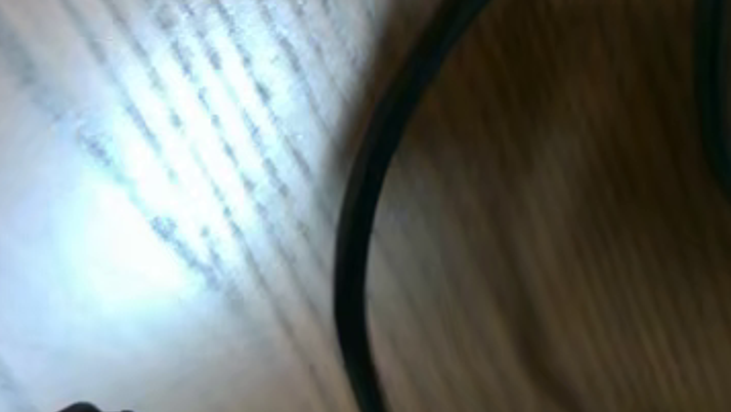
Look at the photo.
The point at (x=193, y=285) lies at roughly 0.148 m from the camera.
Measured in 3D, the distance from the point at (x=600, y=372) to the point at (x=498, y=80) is 0.069 m.
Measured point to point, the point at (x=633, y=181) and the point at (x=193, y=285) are 0.094 m apart.
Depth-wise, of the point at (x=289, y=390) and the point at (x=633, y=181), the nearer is the point at (x=633, y=181).
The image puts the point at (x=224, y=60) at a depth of 0.125 m.
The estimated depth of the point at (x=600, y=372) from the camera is 0.140 m.
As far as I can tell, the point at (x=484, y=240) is 0.131 m from the camera.
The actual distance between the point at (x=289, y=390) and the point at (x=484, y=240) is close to 0.059 m.
